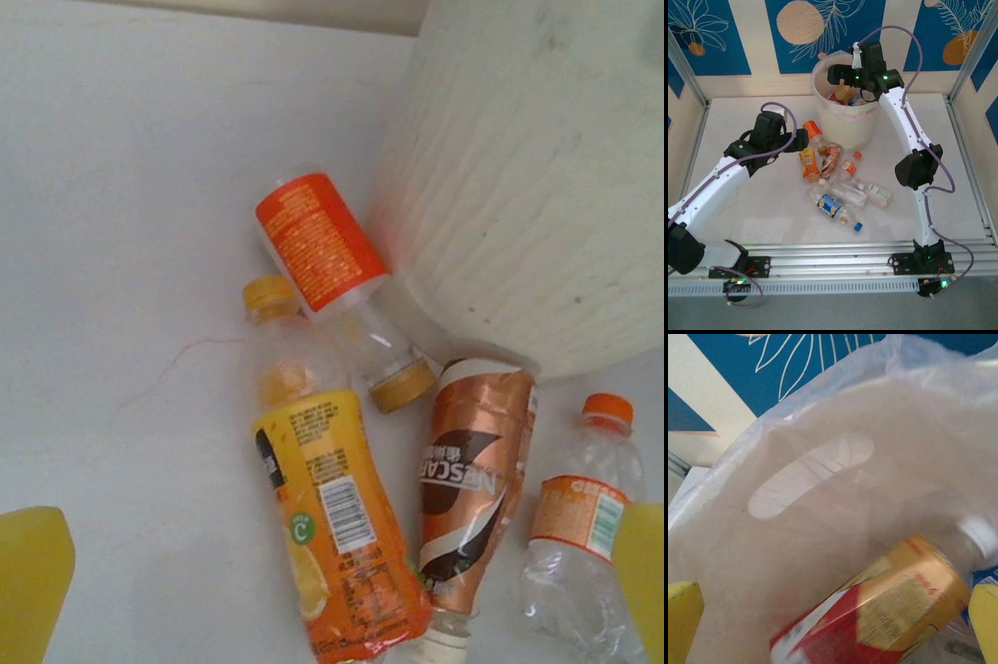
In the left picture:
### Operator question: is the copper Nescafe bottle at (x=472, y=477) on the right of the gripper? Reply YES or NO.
YES

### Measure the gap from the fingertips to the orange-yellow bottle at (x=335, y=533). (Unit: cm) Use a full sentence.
The orange-yellow bottle at (x=335, y=533) is located 17.7 centimeters from the end effector's fingertips.

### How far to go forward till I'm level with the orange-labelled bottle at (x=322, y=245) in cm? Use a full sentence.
For the fingertips to be even with the orange-labelled bottle at (x=322, y=245), the arm must advance 23.7 centimeters.

